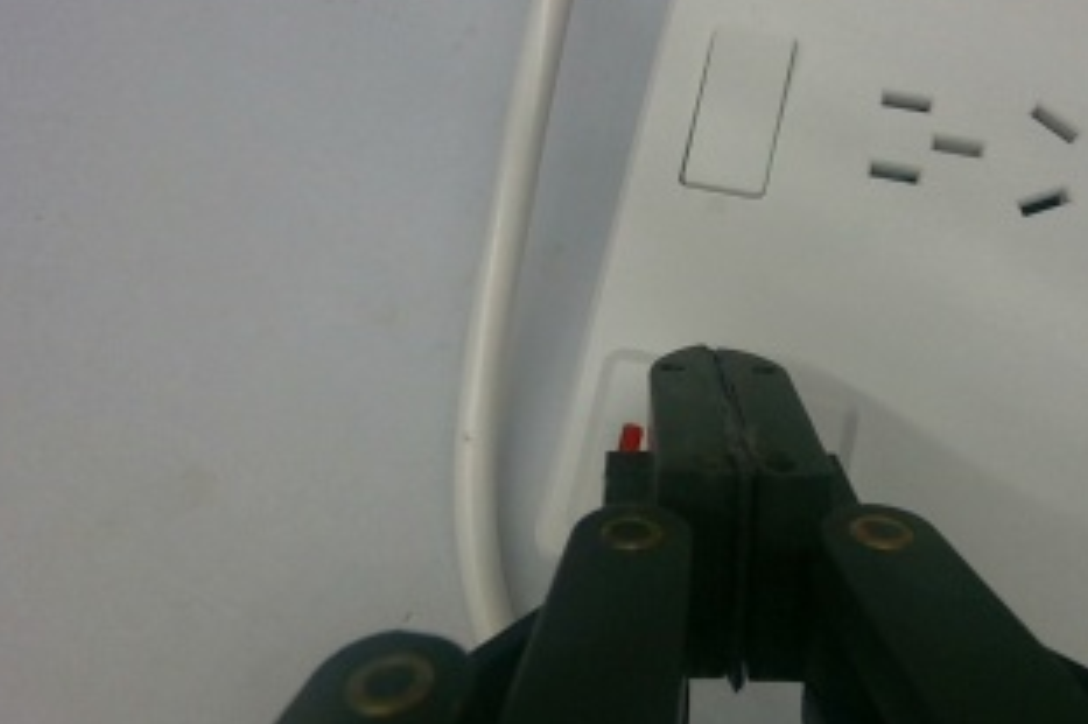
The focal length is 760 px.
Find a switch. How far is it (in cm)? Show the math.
Position in the image: (746, 71)
Edge pixels: (700, 104), (779, 120)
Size in pixels = sqrt((779 - 700)**2 + (120 - 104)**2) = 81 px
Actual size ~ 1.3 cm
Depth = focal length * actual size / size in pixels = 760 * 1.3 / 81 = 12.2 cm
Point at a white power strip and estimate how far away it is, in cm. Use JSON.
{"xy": [900, 190], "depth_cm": 11.8}
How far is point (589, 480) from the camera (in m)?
0.095
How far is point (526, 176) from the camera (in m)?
0.139
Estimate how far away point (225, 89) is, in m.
0.163
